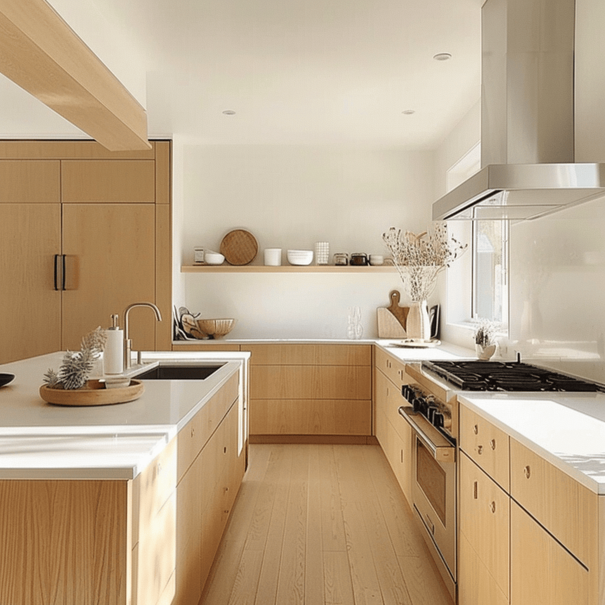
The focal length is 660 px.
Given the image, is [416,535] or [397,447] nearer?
[416,535]

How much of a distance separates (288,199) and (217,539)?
3648 millimetres

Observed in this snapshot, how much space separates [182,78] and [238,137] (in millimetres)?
1582

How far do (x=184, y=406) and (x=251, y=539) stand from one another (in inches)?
51.8

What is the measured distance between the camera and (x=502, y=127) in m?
2.79

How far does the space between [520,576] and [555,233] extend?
5.69 ft

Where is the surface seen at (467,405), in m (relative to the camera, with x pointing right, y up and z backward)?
(0.58, -0.36, -2.31)

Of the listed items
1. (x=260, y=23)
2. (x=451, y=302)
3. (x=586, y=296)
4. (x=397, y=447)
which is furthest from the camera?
(x=451, y=302)

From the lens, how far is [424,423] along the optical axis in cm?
290

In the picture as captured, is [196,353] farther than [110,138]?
Yes

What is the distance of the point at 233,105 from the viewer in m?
4.58

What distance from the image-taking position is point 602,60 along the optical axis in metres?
2.52

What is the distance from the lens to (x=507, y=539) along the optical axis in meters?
1.85

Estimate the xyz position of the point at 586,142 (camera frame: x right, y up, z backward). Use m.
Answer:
(1.15, 0.65, -2.67)

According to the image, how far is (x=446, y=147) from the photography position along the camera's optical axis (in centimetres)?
535

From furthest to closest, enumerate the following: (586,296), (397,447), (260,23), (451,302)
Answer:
(451,302) > (397,447) > (260,23) > (586,296)

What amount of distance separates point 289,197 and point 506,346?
9.25 feet

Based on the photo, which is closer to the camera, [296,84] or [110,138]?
[110,138]

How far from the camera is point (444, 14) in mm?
3043

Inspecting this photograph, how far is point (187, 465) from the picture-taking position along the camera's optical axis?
2148 millimetres

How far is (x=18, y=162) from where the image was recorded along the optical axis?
17.7 ft

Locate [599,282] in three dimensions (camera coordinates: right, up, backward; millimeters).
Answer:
(1154, 77, -2557)

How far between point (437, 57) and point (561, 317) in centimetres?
161
